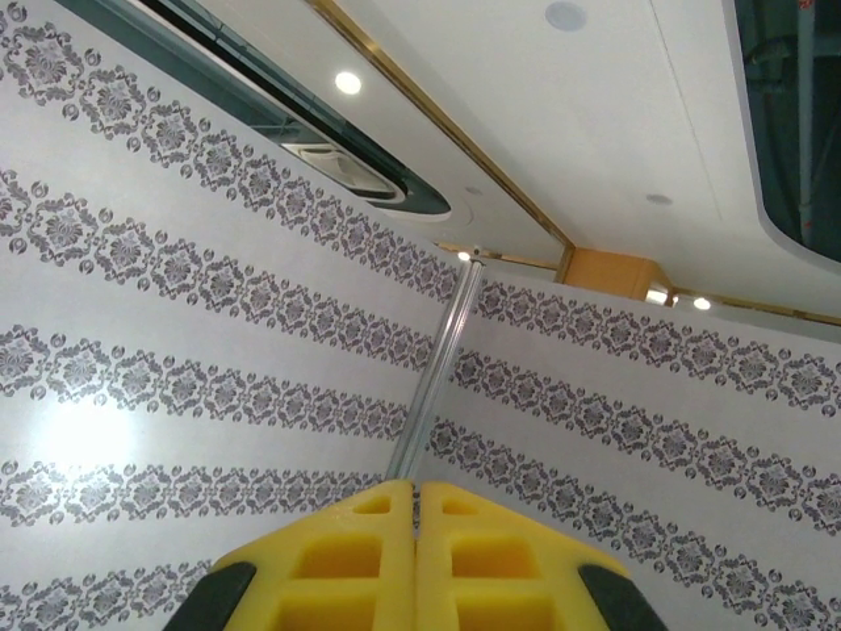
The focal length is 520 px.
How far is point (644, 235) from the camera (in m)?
3.466
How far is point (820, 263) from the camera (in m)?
3.041
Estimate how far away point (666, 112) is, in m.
2.112
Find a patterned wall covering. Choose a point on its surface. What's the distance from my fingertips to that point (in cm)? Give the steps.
Where the fingertips would meet: pixel (416, 508), depth ≈ 9.4 cm
Patterned wall covering: pixel (666, 437), depth ≈ 72.9 cm
Ahead = object depth - fingertip depth = 72.9 - 9.4 = 63.5 cm
Right of the fingertips ≈ 36.1 cm
Down from the fingertips ≈ 13.2 cm
Total distance = √(ahead² + right² + down²) = √(63.5² + 36.1² + 13.2²) = 74.2 cm
